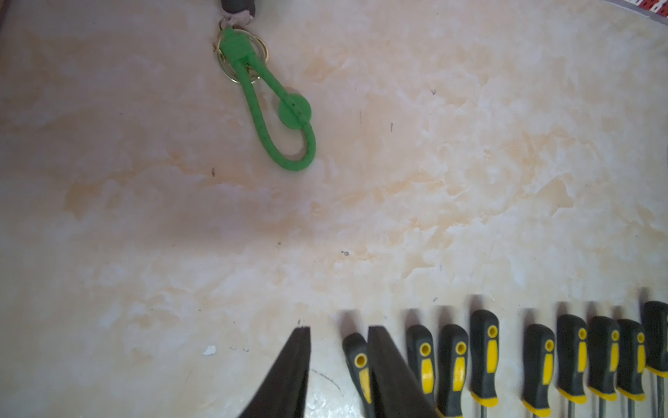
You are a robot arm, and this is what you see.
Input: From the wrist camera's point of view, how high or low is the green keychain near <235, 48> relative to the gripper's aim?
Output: up by 0.104 m
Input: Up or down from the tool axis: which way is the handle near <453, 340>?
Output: down
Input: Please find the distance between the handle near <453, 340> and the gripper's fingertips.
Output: 0.112 m
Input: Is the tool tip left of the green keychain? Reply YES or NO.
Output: NO
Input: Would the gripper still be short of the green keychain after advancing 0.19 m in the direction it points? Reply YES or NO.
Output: NO
